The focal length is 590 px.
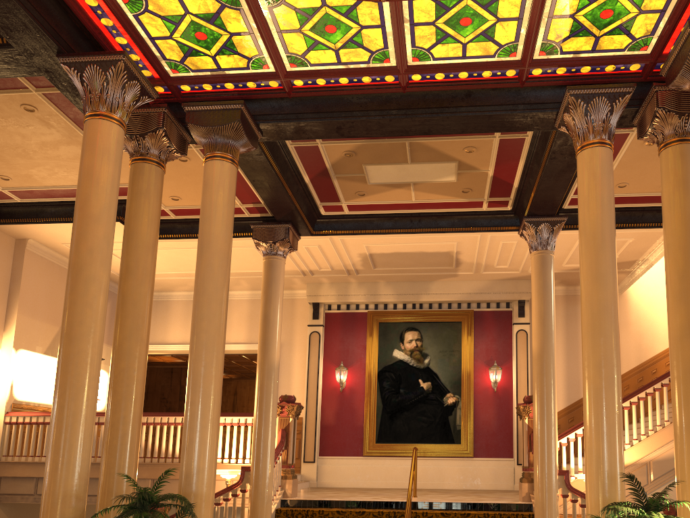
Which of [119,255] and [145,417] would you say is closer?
[145,417]

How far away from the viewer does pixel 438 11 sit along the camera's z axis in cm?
568

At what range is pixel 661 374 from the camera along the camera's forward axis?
12.8m

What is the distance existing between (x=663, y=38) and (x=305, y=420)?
34.2ft

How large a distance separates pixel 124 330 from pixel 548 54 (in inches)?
198

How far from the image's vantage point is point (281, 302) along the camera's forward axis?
9523 mm

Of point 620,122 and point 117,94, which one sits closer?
point 117,94

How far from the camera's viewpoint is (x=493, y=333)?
13.5m

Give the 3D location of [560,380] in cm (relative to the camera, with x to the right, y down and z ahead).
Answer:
(506, 278, 1313)

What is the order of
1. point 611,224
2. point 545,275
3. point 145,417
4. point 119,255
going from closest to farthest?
point 611,224 → point 545,275 → point 145,417 → point 119,255

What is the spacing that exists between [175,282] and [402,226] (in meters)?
6.91

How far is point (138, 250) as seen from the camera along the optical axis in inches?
254

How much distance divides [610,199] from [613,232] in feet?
1.10

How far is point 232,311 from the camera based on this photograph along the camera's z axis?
49.3ft

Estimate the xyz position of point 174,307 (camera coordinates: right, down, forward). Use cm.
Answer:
(-429, 126, 1532)

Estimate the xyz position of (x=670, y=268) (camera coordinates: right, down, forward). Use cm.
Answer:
(316, 8, 555)

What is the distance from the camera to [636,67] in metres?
6.19

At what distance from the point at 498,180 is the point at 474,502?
16.5ft

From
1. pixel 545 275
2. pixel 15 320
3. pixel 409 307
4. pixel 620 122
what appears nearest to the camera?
pixel 620 122

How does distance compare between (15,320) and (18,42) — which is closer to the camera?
(18,42)

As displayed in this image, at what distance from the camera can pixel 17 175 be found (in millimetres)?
9243

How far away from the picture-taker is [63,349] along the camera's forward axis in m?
5.29

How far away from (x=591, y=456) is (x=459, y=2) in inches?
167
